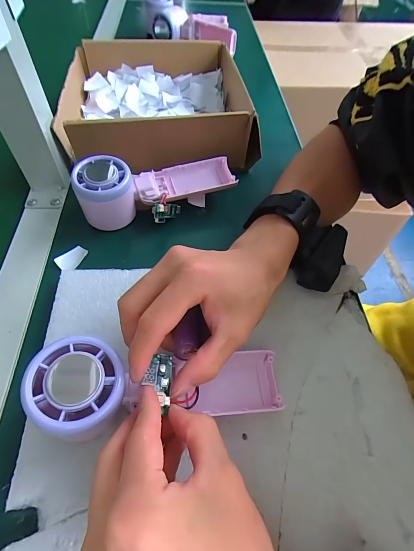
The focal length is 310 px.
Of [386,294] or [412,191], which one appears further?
[386,294]

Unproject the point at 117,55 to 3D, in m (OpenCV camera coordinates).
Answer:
(-0.131, -0.322, 0.454)

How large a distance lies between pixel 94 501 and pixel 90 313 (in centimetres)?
14.6

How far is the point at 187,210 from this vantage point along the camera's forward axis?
34.7 centimetres

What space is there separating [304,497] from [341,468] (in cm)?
3.2

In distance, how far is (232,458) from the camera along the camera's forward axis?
0.211 m

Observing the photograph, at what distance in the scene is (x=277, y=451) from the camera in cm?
21.5

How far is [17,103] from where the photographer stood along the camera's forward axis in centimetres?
28.2

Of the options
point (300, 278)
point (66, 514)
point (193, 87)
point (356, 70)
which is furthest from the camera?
point (356, 70)

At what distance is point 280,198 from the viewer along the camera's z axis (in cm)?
27.4

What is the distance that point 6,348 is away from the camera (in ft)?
0.837

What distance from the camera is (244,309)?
0.204 metres

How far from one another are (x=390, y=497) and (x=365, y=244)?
94.6 centimetres

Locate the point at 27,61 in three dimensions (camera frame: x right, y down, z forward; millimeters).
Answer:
(-162, -193, 281)

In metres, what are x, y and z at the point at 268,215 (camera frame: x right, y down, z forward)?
(0.054, -0.053, 0.273)

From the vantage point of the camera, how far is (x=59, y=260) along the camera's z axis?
0.300 m

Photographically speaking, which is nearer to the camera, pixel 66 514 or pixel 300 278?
pixel 66 514

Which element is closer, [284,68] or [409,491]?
[409,491]

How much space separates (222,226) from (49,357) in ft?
0.750

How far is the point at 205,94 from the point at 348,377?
410 millimetres

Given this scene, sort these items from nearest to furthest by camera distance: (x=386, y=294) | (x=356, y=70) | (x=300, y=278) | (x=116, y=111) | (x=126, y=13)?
(x=300, y=278) → (x=116, y=111) → (x=126, y=13) → (x=356, y=70) → (x=386, y=294)

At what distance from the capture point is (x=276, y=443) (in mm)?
218

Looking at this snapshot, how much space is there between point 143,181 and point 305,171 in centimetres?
16.4
